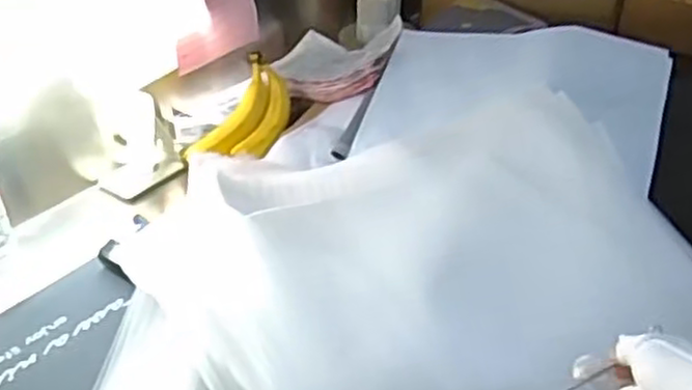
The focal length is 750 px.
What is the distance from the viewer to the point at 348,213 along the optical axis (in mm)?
693

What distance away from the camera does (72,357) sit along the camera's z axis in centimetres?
68.8

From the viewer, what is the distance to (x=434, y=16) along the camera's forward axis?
116.6 centimetres

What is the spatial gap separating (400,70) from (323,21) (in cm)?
29.7

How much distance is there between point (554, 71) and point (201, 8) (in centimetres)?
42.5

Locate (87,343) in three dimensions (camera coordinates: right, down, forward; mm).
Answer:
(-254, 146, 702)

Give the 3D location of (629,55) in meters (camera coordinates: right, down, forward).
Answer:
(0.313, -0.154, 0.916)

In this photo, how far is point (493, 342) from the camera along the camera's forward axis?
63.5 centimetres

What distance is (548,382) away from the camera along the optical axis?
2.018 ft

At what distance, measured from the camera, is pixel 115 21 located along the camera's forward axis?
87.6 centimetres

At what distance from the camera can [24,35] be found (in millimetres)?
804

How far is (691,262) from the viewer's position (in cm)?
70.9

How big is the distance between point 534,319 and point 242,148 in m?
0.45

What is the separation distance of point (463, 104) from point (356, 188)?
0.20 m

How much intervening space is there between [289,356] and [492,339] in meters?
0.17

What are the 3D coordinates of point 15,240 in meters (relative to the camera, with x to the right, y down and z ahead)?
(-0.397, 0.054, 0.854)

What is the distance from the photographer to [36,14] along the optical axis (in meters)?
0.81
